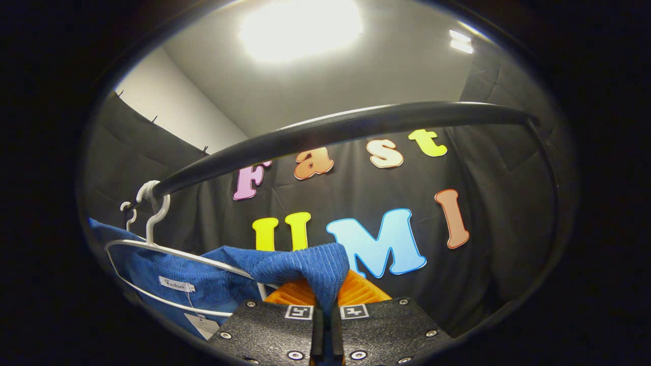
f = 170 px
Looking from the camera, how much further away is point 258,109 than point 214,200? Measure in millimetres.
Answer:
968 mm
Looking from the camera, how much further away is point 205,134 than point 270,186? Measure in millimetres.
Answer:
731 mm
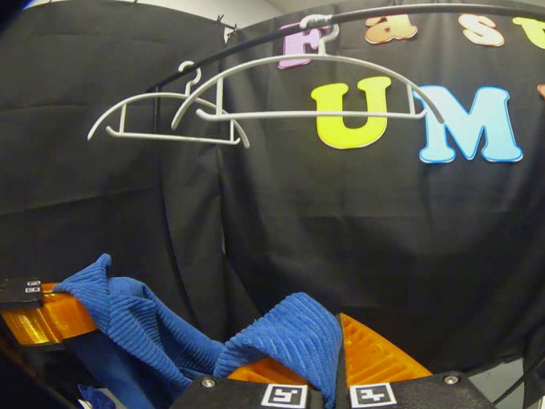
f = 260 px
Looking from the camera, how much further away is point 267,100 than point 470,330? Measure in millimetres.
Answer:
394 mm
